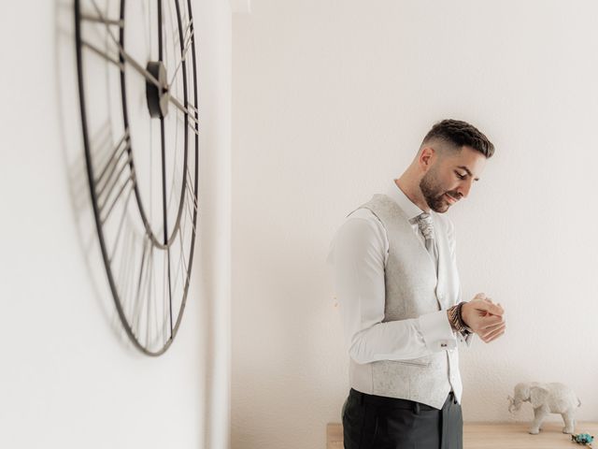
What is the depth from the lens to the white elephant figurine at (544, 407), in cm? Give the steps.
Edge pixels: (507, 405), (581, 405)
Real span across the view ≈ 25.9 cm
Span in the image = 581 − 507 = 74 px
Focal length ≈ 550 px
Depth = focal length × real span / span in the image = 550 × 25.9 / 74 = 192.5 cm
